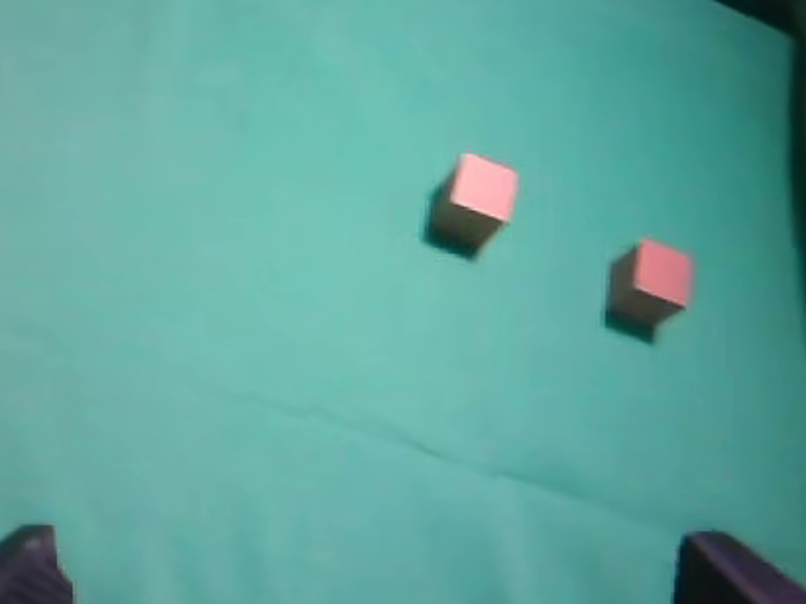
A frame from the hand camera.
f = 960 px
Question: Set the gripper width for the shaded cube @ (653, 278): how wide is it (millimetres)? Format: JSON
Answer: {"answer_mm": 41}

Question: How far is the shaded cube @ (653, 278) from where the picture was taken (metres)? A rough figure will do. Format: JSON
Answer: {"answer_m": 0.48}

